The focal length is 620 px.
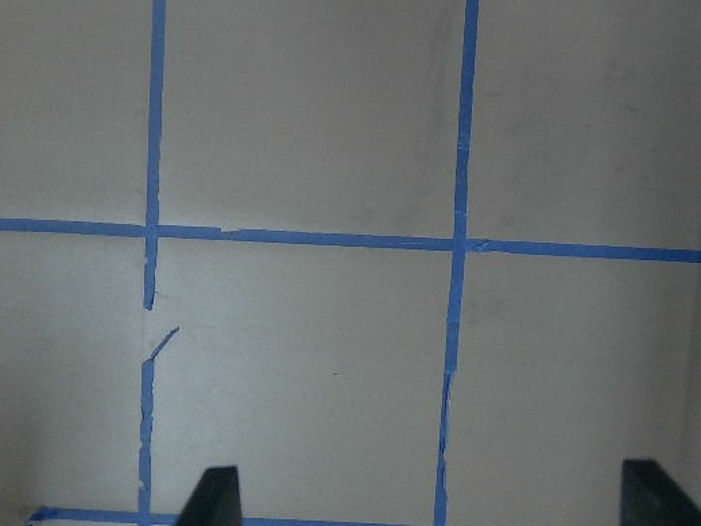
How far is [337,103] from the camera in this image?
1.607 feet

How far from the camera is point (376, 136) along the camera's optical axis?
1.611ft

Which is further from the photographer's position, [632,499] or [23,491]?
[23,491]

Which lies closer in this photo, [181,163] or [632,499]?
[632,499]

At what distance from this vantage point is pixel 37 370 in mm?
526

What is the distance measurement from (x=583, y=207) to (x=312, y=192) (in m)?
0.217

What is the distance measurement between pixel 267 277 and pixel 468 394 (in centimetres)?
19.0

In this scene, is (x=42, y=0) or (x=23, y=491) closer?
(x=42, y=0)

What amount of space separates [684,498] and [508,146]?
0.394 metres

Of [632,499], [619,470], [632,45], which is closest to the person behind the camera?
[632,499]

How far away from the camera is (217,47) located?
0.490m

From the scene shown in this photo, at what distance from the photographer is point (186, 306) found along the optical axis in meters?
0.514

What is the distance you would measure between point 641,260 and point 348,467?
0.293 metres

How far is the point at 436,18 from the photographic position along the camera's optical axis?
0.479 meters

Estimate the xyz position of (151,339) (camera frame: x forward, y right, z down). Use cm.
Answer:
(51.8, -16.1, 6.2)

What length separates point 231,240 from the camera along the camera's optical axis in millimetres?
506

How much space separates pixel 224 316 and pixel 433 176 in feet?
0.667

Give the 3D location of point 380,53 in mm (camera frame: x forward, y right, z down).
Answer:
(484, 24, -165)

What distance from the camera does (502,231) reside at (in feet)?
1.621

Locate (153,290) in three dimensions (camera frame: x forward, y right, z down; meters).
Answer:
(0.514, -0.159, 0.022)

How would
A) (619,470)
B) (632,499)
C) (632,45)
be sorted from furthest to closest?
(619,470) > (632,45) > (632,499)

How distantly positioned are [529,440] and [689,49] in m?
0.339

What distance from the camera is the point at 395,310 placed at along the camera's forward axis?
506mm
